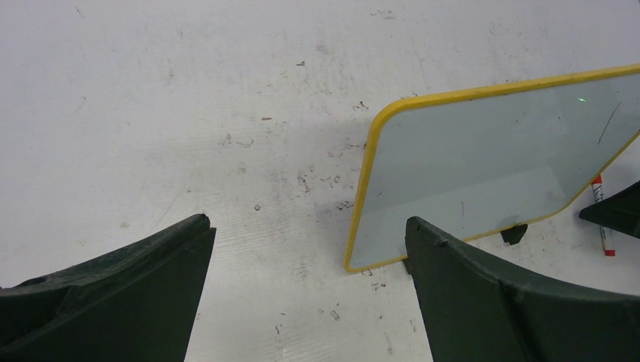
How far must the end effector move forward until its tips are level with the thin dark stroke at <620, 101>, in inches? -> 5.5 inches
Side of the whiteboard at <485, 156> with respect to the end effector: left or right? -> right
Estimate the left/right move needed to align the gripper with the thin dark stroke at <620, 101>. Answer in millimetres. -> right 249 millimetres
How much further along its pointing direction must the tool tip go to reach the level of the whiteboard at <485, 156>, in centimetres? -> 10.3 centimetres
